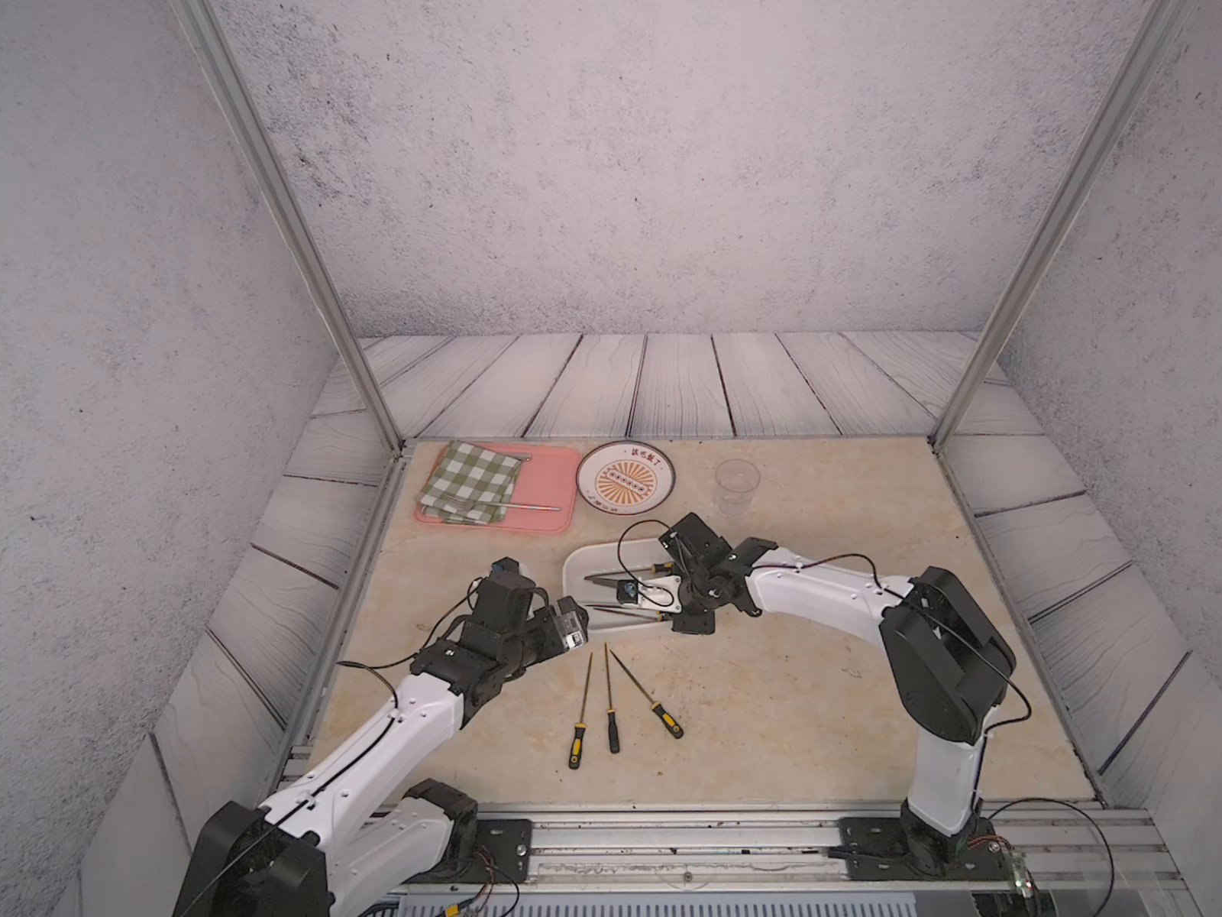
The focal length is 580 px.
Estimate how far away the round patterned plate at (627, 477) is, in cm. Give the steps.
Actual size ≈ 20.1 cm
Opposite edges: (577, 477), (677, 477)
Size in the image = 677 − 577 = 100 px
Depth = focal length × actual size / size in the image = 580 × 20.1 / 100 = 116.6 cm
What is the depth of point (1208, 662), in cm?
69.1
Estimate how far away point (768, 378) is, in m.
1.163
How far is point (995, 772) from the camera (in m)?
0.817
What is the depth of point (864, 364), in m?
1.136
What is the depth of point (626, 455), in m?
1.199
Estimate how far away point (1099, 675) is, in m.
0.859
